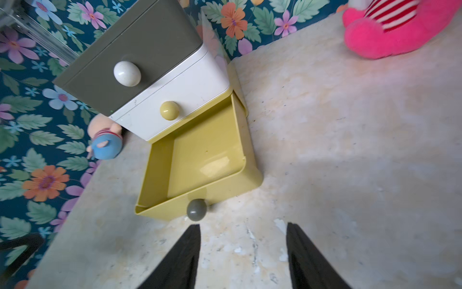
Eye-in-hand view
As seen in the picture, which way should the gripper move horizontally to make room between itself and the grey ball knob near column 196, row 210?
Right.
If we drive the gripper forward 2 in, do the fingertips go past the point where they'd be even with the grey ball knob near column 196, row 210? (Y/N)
N.
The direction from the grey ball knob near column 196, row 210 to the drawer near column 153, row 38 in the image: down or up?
Up.
